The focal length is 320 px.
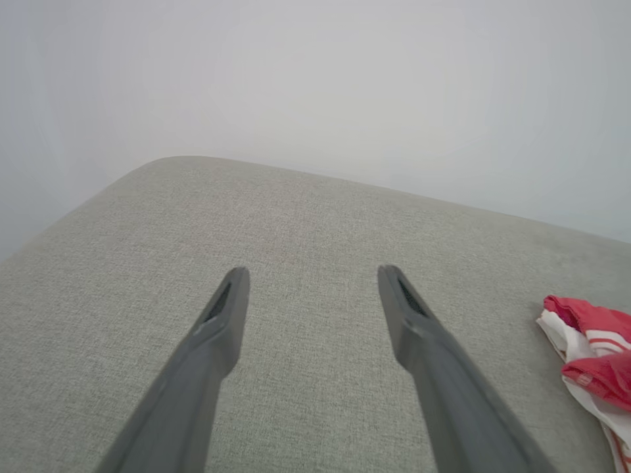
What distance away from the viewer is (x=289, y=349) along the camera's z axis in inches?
9.02

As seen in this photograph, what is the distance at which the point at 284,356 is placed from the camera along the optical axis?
22.5 centimetres

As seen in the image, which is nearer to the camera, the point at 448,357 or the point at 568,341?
the point at 448,357

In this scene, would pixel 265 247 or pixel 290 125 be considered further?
pixel 290 125

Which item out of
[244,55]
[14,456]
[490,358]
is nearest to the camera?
[14,456]

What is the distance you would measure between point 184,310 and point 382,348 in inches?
6.00

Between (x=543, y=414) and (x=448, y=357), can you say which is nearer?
(x=448, y=357)

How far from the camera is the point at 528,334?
0.25 meters

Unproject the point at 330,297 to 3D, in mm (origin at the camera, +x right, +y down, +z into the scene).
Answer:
(13, 50, 264)

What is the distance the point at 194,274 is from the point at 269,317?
81 mm

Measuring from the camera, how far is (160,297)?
25.8cm

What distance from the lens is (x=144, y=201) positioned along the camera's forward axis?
366 millimetres

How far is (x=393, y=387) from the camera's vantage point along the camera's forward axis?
21.5 centimetres

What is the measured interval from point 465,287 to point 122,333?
0.906ft

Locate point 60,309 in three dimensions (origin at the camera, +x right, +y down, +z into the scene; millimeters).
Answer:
(-196, 56, 243)

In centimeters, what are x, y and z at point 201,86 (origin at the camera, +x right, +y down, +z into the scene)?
(-19.4, -25.6, 53.7)

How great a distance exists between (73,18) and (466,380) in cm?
68.2

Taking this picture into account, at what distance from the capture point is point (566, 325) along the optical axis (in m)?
0.24

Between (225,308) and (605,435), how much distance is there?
26.7 cm

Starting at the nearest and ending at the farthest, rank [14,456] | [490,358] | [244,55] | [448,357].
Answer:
[448,357]
[14,456]
[490,358]
[244,55]

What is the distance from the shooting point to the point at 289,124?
22.54 inches

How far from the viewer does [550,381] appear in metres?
0.22

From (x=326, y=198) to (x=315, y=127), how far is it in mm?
240
